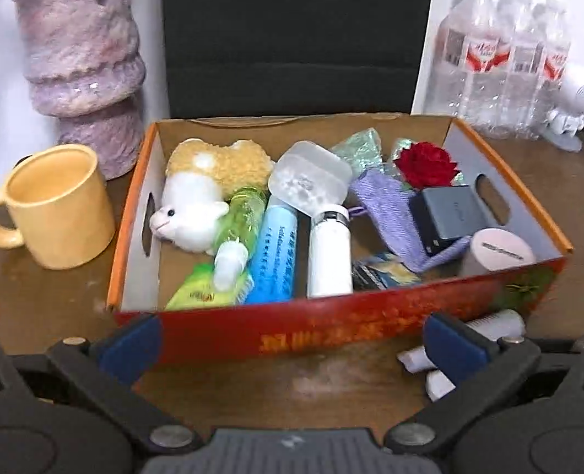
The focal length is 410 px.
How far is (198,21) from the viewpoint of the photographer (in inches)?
12.72

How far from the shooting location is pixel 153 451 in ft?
0.19

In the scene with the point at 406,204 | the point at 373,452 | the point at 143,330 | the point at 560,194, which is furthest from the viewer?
the point at 560,194

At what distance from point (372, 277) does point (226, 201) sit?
148 mm

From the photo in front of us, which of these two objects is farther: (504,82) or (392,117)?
(504,82)

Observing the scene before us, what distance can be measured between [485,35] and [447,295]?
0.36 meters

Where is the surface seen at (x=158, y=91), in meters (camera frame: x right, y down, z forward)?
(-0.166, -0.179, 0.471)

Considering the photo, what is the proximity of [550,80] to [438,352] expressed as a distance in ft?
1.77

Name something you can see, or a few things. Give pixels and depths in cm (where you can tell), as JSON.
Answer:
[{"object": "yellow mug", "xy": [59, 207], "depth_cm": 29.1}, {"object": "clear plastic tub", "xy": [310, 183]}, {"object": "blue tube", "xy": [274, 251], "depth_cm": 32.3}, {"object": "cardboard box", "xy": [508, 174], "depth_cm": 33.8}, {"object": "white bottle", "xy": [329, 251], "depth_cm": 28.4}, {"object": "plush toy", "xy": [211, 185], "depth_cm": 34.3}]

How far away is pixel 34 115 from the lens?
45.5 cm

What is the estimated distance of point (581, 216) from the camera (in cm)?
41.1

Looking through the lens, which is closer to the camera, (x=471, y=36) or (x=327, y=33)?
(x=327, y=33)

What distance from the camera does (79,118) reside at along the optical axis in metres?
0.37

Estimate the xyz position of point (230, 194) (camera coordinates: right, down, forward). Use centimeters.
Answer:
(-5.5, -3.8, 36.5)

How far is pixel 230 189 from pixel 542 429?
0.33 meters

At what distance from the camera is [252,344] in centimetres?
26.0

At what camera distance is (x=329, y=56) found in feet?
1.19

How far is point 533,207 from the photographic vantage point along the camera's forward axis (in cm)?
30.6
